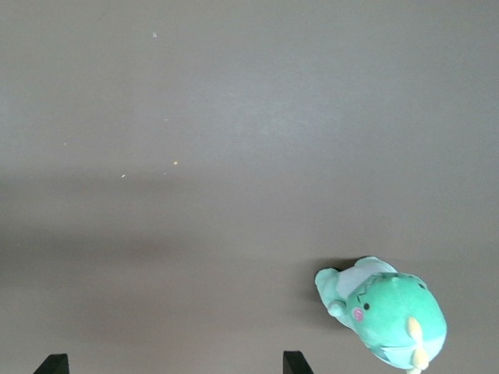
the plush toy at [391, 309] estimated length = 15.2 centimeters
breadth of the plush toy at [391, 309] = 9.6 centimeters
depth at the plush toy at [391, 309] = 40.7 centimeters
